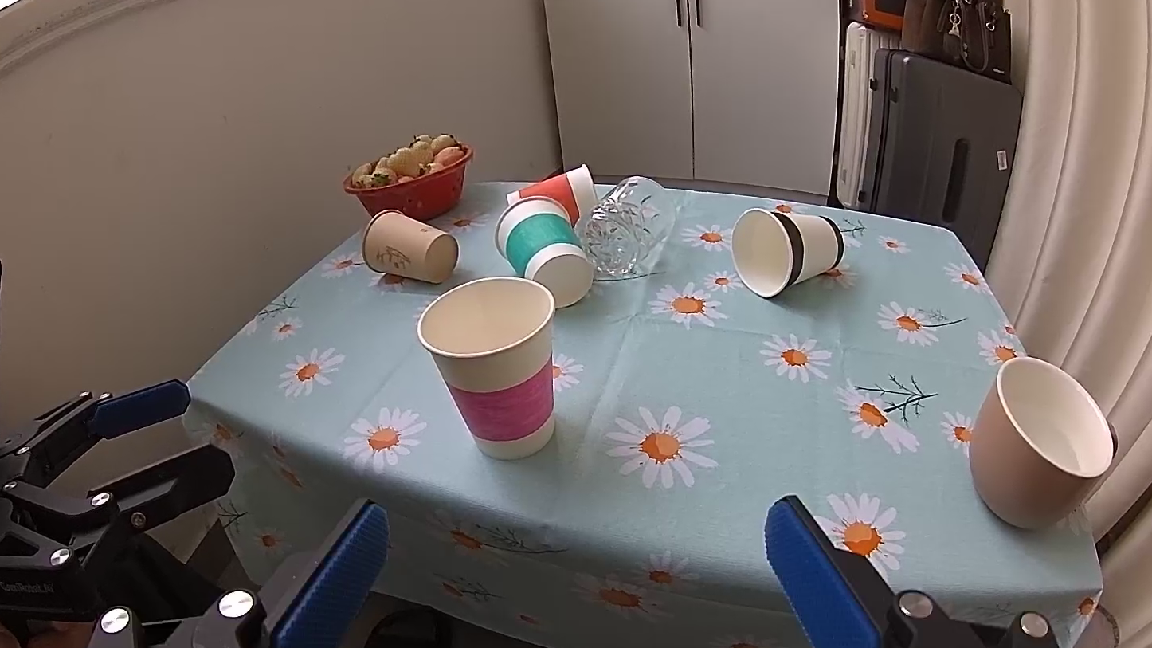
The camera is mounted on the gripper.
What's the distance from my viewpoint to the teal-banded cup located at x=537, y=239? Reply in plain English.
Estimated at 39.5 cm.
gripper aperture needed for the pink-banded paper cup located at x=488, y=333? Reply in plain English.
I'd estimate 6.1 cm.
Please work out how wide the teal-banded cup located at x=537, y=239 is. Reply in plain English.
Maybe 5.9 cm.
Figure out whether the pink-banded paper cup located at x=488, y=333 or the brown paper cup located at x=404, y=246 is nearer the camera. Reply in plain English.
That's the pink-banded paper cup.
